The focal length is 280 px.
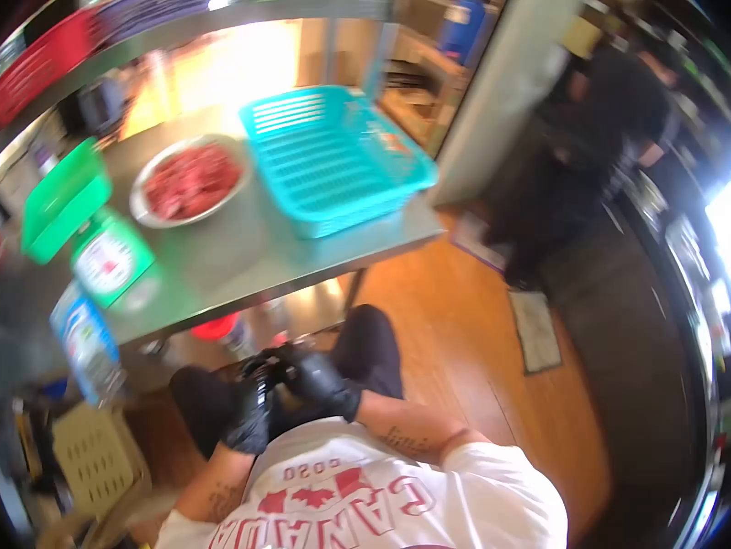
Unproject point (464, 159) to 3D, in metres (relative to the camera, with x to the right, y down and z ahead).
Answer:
(0.498, -0.578, 1.271)

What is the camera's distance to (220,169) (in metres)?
0.41

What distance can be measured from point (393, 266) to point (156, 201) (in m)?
1.15

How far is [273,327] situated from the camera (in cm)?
110.7

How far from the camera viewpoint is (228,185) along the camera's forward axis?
1.306 ft

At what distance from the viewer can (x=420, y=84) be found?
1.98 meters

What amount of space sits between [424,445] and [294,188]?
1.596ft

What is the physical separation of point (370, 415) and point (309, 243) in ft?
0.98

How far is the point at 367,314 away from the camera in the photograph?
0.69 metres

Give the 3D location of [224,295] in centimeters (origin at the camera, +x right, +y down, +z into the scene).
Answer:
(-24.6, 3.6, 44.5)

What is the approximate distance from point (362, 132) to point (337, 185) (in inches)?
5.13

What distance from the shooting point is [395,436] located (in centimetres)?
37.7

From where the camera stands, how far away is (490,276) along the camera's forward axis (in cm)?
149.6

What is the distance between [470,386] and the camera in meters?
1.16

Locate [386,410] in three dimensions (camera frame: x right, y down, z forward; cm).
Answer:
(3.3, 20.5, 38.8)

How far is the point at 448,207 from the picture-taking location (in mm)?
1553
